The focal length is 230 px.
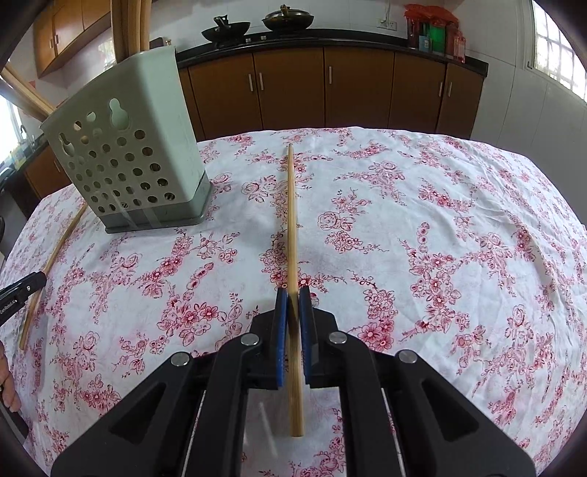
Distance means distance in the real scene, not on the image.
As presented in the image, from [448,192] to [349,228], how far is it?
0.422ft

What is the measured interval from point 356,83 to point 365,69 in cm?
10.8

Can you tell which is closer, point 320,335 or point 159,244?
point 320,335

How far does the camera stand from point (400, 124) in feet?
4.021

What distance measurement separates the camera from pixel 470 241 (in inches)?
5.88

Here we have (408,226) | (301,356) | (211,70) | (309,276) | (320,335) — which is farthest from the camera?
(211,70)

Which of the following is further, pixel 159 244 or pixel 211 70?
pixel 211 70

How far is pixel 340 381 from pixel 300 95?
135.5 centimetres

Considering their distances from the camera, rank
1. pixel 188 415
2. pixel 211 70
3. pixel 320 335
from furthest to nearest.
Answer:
pixel 211 70 → pixel 320 335 → pixel 188 415

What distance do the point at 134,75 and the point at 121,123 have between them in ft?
0.123

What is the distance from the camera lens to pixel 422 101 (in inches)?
42.43

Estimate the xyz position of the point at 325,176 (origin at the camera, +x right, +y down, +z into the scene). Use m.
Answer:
(0.032, -0.060, 0.213)

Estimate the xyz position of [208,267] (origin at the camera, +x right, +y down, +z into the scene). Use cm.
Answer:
(-6.0, 2.0, 15.1)

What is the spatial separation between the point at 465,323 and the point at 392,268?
2.60 inches

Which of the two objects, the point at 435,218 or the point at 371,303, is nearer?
the point at 371,303

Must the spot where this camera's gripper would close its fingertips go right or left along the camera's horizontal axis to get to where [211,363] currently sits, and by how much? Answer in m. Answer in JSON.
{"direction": "left", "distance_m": 0.031}

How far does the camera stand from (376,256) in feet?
0.489

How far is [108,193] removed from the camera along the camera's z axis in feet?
0.489

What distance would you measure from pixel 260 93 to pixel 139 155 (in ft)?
4.032

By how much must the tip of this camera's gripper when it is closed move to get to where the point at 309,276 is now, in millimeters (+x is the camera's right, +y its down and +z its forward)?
(9, -12, 13)

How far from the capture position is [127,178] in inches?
5.52

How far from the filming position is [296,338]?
4.50 inches

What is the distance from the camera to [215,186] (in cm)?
21.3

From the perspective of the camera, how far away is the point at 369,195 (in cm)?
19.3

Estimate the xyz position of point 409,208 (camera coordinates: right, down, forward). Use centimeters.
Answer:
(10.1, -2.6, 17.9)

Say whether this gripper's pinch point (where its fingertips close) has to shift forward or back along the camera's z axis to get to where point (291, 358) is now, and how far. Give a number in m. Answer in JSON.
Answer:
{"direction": "back", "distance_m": 0.022}

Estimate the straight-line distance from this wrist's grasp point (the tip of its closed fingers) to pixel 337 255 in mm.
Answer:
45
